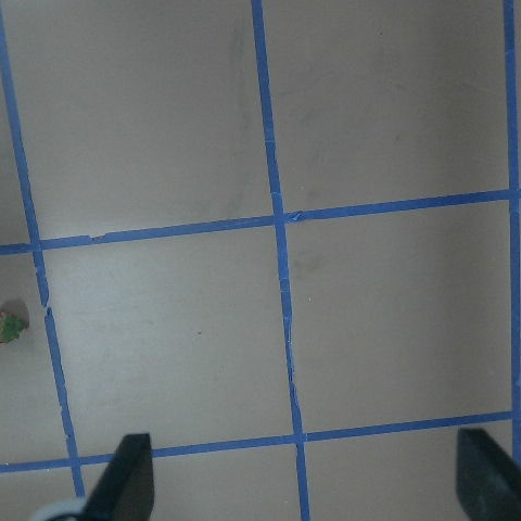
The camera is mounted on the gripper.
Using the gripper's own axes, the move from the fingertips to the blue tape seen at [16, 122] is 9.9 inches to the left, 6.2 inches up and 13.2 inches forward.
